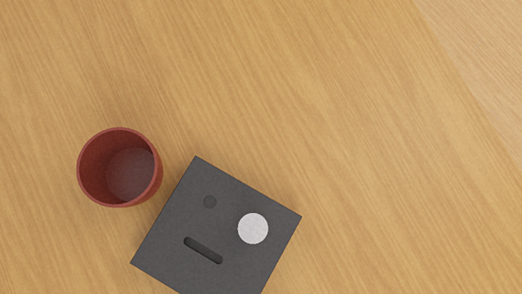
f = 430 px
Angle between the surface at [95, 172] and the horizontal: 82°
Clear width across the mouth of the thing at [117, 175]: 0.042 m
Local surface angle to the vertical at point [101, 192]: 8°
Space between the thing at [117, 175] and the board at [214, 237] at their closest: 0.009 m
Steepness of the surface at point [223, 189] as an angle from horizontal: 0°
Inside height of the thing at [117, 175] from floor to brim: 0.033 m
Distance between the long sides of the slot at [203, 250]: 0.005 m
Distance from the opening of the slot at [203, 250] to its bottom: 0.008 m
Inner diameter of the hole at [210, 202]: 0.008 m
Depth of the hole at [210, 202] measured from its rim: 0.003 m
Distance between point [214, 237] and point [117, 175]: 0.074 m
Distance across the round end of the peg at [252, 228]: 0.016 m
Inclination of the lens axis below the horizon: 79°
